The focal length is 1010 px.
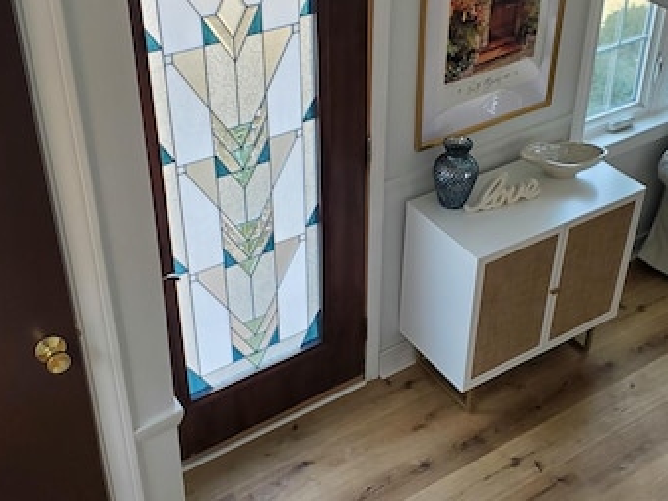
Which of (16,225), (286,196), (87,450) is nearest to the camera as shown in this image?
(16,225)

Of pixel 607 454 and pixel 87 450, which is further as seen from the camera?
pixel 607 454

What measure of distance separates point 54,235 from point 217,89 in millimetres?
702

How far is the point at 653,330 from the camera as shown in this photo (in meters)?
3.85

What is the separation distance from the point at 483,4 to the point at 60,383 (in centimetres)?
164

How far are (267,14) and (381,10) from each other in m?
0.34

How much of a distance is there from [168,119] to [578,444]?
69.9 inches

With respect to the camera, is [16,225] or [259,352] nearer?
[16,225]

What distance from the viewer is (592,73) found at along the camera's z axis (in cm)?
345

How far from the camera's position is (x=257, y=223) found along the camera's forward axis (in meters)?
2.96

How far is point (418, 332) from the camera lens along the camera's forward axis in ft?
11.3

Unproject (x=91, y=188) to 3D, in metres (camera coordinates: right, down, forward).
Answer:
(-0.49, -0.13, 2.09)

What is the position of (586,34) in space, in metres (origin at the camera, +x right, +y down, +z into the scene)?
(0.84, -0.72, 3.33)

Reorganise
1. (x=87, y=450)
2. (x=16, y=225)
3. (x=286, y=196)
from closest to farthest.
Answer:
(x=16, y=225)
(x=87, y=450)
(x=286, y=196)

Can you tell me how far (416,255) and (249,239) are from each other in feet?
1.97

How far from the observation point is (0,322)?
2.15 metres

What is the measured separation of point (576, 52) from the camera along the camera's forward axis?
336 centimetres

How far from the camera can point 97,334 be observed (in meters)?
2.32

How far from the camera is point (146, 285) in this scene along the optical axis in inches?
91.6

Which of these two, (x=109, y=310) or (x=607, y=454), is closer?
(x=109, y=310)

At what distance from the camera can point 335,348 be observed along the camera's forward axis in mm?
3439

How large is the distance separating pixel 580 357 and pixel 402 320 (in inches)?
28.6

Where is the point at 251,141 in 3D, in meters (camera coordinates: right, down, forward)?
(-0.23, -0.30, 2.80)
